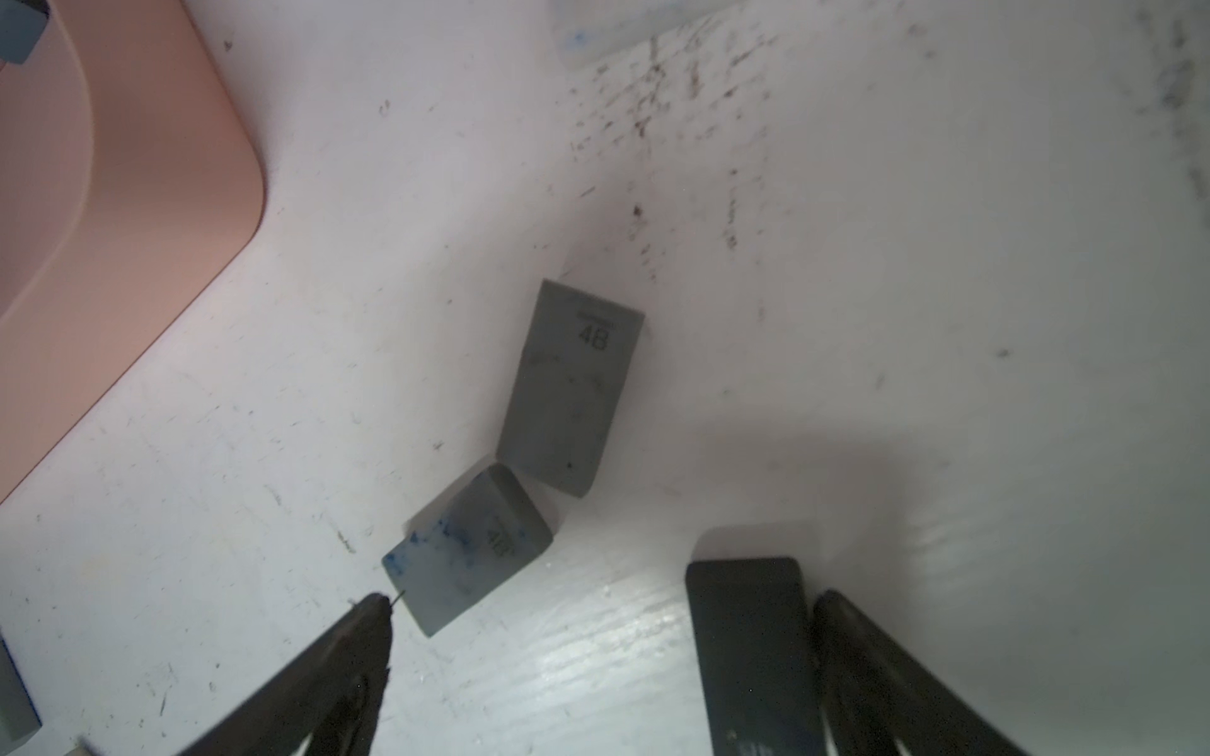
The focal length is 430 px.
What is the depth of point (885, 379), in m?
0.091
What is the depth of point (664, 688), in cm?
11.1
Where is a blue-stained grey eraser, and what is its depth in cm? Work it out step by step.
Position in the image: (451, 562)
Edges: (439, 515), (495, 588)
Apparent span = sqrt((495 - 439)^2 + (588 - 515)^2) = 92 px
Actual span: about 2.3 cm
Depth = focal length * actual span / apparent span = 430 * 2.3 / 92 = 10.7 cm
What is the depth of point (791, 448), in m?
0.097
